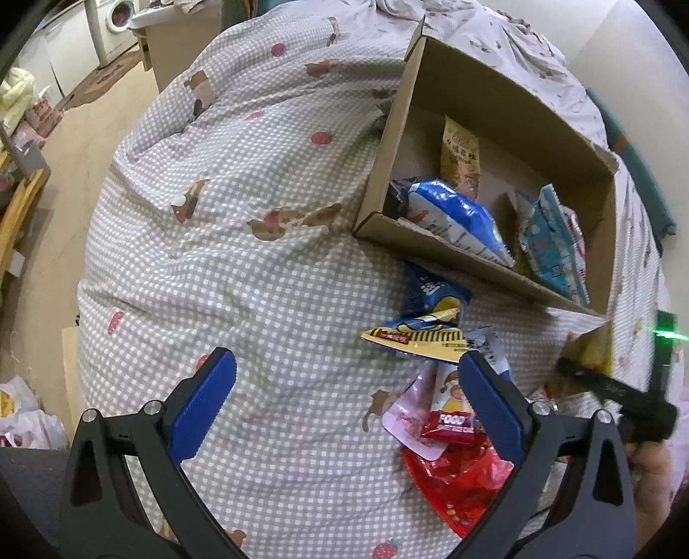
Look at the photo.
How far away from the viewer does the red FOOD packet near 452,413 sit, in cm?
~16.8 cm
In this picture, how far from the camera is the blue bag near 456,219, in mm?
~169 mm
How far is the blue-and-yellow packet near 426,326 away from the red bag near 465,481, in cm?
~12.5 cm
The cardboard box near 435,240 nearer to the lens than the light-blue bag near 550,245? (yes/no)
yes
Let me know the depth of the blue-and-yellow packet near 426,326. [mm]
~168 mm
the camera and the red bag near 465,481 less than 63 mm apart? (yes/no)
no
